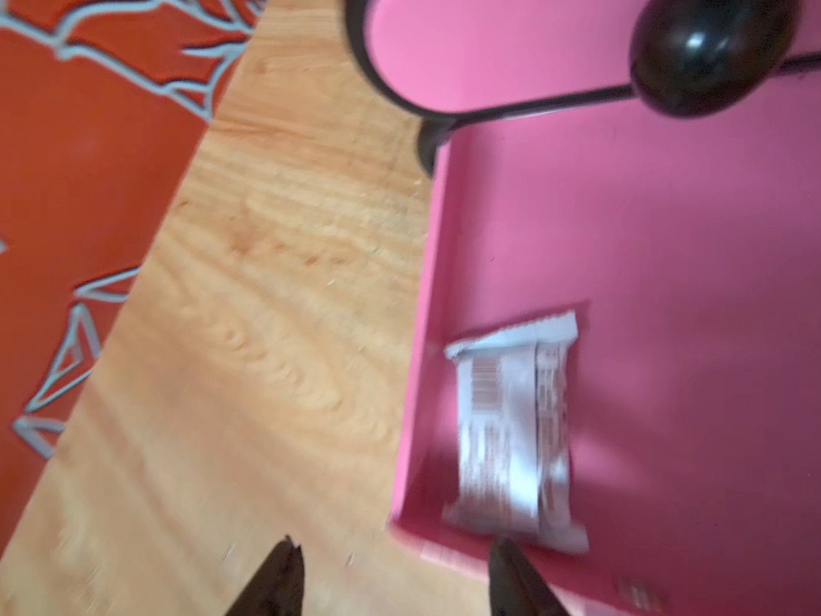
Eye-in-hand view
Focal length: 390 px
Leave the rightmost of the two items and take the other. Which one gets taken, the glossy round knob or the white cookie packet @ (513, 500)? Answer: the white cookie packet
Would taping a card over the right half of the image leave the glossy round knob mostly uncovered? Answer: no
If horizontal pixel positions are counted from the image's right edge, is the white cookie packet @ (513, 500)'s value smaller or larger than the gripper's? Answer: smaller
